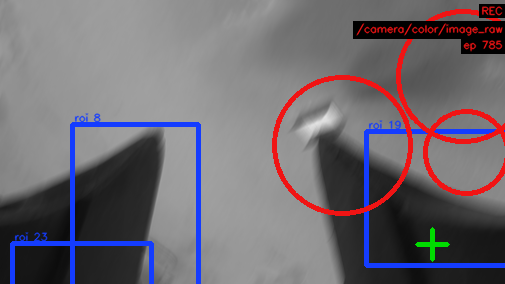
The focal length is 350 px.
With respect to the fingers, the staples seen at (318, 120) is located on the right.
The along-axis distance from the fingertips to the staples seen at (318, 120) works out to 2.6 cm.
